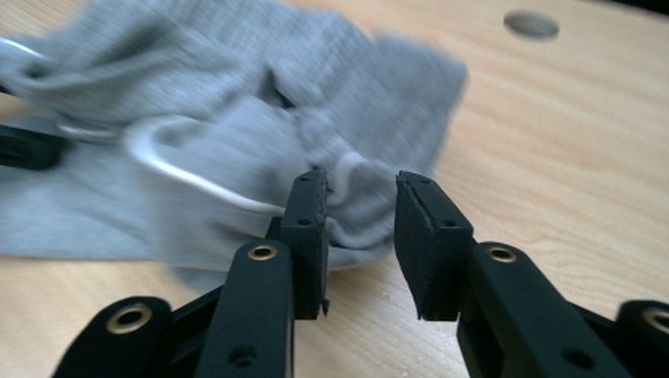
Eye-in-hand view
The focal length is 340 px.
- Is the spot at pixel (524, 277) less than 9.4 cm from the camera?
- yep
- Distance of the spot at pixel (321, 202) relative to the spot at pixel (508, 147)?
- about 18.3 cm
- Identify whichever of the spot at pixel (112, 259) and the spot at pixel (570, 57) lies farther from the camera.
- the spot at pixel (570, 57)
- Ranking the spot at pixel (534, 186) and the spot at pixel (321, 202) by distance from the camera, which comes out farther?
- the spot at pixel (534, 186)
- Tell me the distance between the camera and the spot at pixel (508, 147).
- about 22.5 cm
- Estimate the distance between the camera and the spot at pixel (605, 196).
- about 20.3 cm
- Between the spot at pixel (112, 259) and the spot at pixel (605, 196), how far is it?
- about 27.9 cm
